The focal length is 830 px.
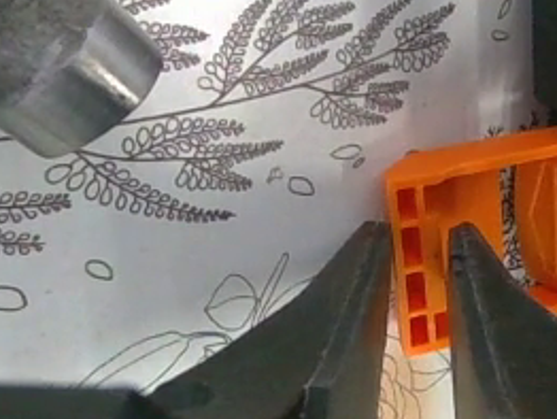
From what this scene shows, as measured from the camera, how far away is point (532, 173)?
0.153m

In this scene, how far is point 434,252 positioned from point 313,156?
3.0cm

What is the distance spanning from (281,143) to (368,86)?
1.9 cm

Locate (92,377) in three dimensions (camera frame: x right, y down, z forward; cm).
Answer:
(-2.6, 2.4, 13.0)

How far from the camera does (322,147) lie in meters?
0.139

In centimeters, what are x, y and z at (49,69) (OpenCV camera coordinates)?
(-2.4, -1.6, 9.5)

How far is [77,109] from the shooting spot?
99mm

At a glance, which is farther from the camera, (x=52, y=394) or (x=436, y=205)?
(x=436, y=205)

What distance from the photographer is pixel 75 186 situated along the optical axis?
119mm

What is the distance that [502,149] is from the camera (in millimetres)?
145

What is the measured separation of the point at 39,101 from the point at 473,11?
0.084 metres

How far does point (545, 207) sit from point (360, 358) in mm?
72

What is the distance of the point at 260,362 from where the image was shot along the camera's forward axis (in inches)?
3.47

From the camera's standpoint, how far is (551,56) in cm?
14.7

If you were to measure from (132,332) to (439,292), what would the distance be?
0.181 feet

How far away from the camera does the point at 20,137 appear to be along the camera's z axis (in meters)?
0.102

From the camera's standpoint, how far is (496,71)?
155mm

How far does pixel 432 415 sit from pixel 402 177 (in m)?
0.061

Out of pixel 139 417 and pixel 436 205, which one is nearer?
pixel 139 417

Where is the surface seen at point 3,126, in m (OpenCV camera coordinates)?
(-0.031, -0.010, 0.101)
